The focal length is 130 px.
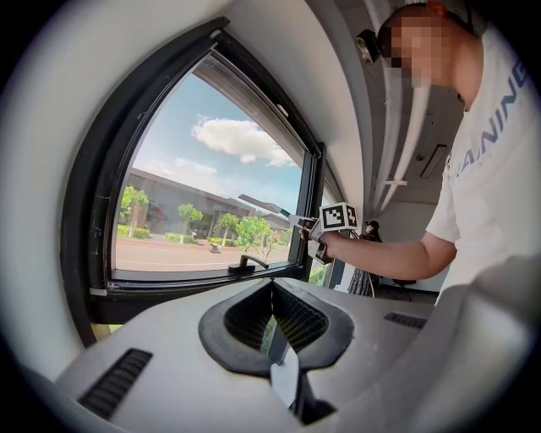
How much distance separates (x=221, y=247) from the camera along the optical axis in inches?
16.83

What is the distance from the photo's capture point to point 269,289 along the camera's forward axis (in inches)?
3.83

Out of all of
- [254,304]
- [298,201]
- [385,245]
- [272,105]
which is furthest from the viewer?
[298,201]

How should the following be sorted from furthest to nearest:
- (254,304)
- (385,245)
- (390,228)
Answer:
(390,228) → (385,245) → (254,304)

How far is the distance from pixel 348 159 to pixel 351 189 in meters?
0.667

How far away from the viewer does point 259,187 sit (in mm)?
547

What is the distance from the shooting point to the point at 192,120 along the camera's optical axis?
302 millimetres

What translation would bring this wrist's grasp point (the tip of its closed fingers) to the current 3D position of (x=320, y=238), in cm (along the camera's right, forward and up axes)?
(12.1, 20.6, -0.3)

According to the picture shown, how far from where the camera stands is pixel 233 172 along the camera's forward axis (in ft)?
1.451

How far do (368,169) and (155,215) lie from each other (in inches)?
76.49

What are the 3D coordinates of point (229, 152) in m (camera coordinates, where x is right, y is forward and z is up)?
(-0.147, 0.420, 0.227)

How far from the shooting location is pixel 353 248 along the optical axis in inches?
10.97

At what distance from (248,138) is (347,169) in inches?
40.46

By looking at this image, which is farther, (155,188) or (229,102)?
(229,102)

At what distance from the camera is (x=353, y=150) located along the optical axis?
31.64 inches

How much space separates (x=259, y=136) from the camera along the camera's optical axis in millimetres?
516

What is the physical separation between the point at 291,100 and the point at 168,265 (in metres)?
0.897

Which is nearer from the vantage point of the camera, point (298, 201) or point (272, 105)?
point (272, 105)

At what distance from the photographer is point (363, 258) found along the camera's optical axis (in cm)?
26.4

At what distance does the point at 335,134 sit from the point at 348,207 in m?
0.721

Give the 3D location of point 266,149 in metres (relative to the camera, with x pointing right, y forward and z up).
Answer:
(-0.019, 0.557, 0.312)

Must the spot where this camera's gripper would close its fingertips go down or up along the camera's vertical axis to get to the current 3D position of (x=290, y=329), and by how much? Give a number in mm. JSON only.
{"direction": "down", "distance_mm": 34}

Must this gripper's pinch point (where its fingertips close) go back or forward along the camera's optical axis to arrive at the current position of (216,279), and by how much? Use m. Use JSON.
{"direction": "forward", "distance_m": 0.243}

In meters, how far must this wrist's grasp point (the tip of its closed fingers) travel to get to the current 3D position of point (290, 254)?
0.687

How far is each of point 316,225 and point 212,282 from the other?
33.2 cm

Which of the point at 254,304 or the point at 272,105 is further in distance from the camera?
the point at 272,105

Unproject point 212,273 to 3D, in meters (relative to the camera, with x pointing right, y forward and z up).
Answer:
(-0.189, 0.375, -0.187)
